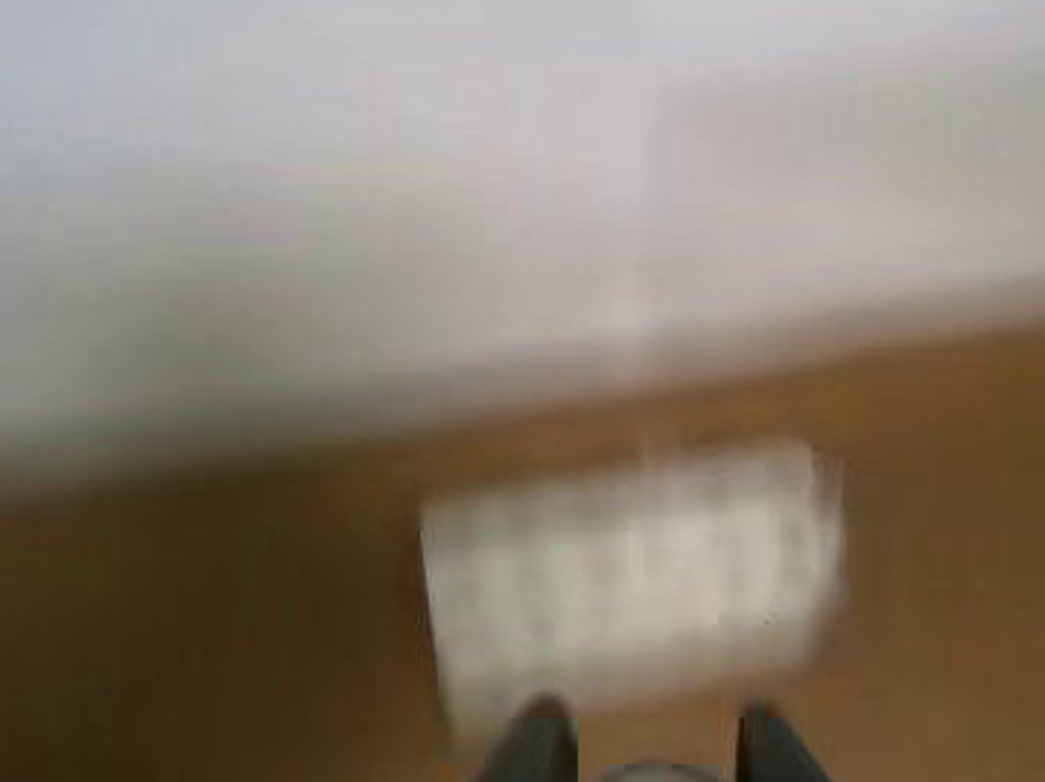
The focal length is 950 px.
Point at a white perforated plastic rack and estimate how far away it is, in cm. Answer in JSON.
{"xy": [629, 582], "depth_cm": 41.1}
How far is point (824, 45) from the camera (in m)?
0.41
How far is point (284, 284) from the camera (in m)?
0.45
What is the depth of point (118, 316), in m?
0.43
